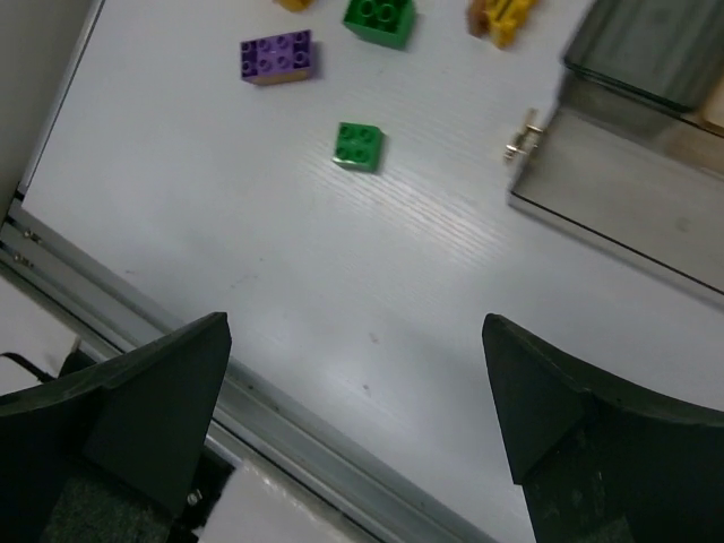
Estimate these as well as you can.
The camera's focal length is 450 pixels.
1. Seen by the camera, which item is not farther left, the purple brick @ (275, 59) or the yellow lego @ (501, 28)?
the yellow lego
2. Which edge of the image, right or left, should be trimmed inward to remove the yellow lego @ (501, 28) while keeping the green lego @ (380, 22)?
right
